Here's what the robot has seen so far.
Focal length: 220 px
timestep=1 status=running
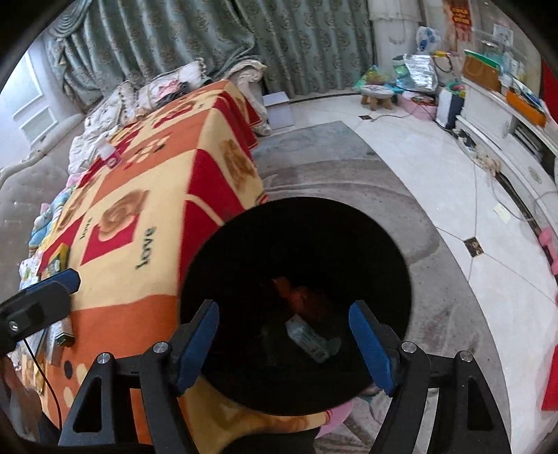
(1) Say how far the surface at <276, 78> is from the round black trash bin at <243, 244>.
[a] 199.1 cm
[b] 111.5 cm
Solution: [a]
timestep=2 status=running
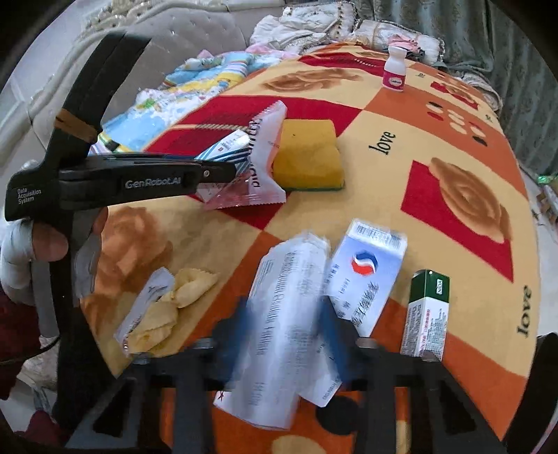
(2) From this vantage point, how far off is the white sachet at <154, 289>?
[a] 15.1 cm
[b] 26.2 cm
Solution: [a]
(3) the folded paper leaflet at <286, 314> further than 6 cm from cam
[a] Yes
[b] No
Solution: [a]
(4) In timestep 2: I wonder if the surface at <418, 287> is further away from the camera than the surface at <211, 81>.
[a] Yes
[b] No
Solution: [b]
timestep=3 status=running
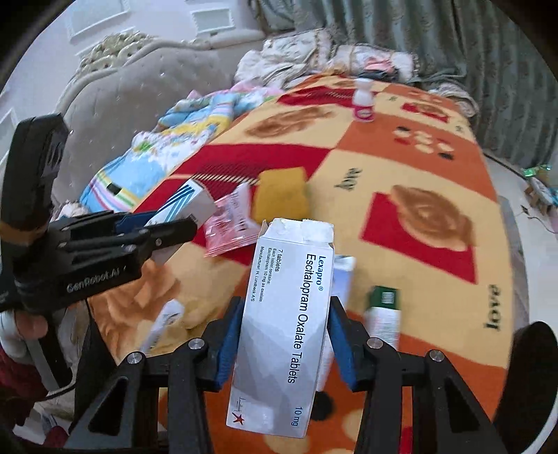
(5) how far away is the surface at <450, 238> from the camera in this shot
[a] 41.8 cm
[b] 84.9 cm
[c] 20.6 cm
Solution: [c]
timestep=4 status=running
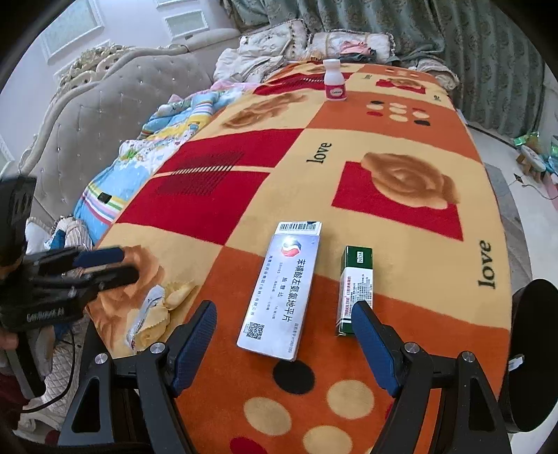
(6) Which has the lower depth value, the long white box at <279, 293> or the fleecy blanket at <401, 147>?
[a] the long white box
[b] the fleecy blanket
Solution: [a]
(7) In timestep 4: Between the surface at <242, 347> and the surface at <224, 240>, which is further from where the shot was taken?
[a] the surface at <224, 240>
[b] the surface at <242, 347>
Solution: [a]
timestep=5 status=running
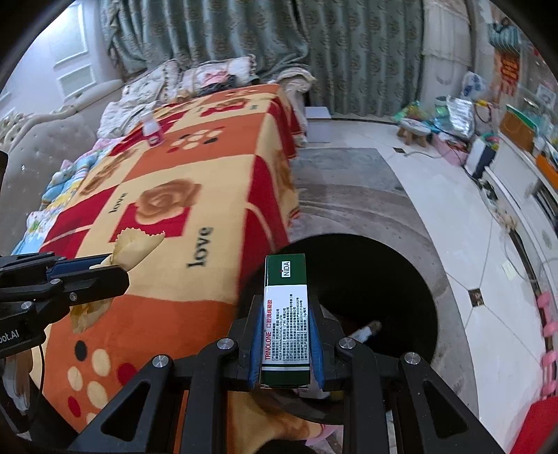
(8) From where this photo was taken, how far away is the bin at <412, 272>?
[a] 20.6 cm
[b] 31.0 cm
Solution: [a]
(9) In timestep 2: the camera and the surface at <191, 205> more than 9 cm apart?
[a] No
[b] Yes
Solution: [b]
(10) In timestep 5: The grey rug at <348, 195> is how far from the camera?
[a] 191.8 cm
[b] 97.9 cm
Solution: [b]
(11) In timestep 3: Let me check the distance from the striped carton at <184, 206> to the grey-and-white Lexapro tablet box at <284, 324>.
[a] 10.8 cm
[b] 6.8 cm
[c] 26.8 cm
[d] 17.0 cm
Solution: [a]
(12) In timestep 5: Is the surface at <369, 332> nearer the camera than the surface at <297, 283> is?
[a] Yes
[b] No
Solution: [b]
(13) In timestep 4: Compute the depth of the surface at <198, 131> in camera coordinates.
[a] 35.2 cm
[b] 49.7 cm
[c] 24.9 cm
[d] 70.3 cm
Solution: [b]
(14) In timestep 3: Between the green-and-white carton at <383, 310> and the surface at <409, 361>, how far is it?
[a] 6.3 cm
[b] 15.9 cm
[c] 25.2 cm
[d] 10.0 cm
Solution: [d]
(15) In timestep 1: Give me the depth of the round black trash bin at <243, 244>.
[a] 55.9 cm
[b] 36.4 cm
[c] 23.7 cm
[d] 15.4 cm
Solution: [c]
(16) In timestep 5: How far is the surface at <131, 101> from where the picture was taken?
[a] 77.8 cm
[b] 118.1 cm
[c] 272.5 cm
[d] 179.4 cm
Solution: [b]
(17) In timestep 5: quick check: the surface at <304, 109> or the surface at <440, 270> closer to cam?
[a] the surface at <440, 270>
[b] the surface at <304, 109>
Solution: [a]
